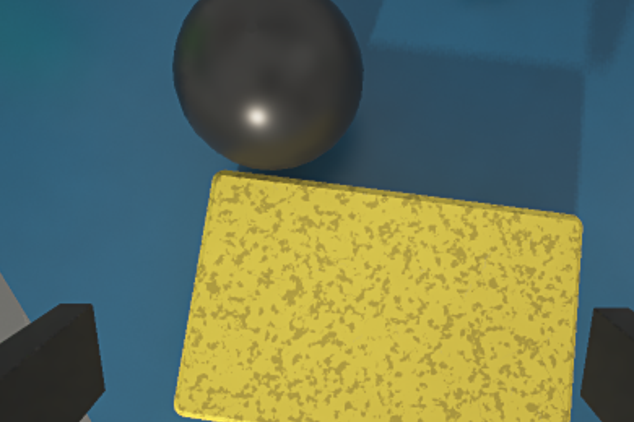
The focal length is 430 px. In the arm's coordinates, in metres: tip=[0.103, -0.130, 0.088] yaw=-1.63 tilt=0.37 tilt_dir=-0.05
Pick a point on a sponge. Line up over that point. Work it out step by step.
Sponge: at (384, 320)
Where the gripper would land: (340, 334)
Gap right in the image ≈ 0.012 m
Gap up in the image ≈ 0.004 m
Image right, in the arm's axes = (cos(yaw), sin(yaw)) = (cos(-1.63), sin(-1.63)) = (-0.059, -0.998)
Image up, in the arm's axes = (-sin(yaw), cos(yaw)) = (0.998, -0.059)
Move = gap right · image right + gap up · image up = 0.012 · (-0.059, -0.998) + 0.004 · (0.998, -0.059) = (0.003, -0.012) m
Goal = tip + move = (0.103, -0.130) + (0.003, -0.012) = (0.106, -0.142) m
Distance to move = √(0.003² + (-0.012)²) = 0.012 m
Lined up to begin with (within 0.02 m)? 0.012 < 0.02, so yes
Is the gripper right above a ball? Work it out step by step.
Ball: at (267, 70)
Where the gripper would land: (340, 334)
Gap right in the image ≈ -0.016 m
Gap up in the image ≈ 0.061 m
Image right, in the arm's axes = (cos(yaw), sin(yaw)) = (cos(-1.63), sin(-1.63)) = (-0.059, -0.998)
Image up, in the arm's axes = (-sin(yaw), cos(yaw)) = (0.998, -0.059)
Move = gap right · image right + gap up · image up = -0.016 · (-0.059, -0.998) + 0.061 · (0.998, -0.059) = (0.062, 0.012) m
Goal = tip + move = (0.103, -0.130) + (0.062, 0.012) = (0.165, -0.118) m
Distance to move = √(0.062² + 0.012²) = 0.063 m
Lined up (within 0.02 m)? 0.063 ≥ 0.02, so no
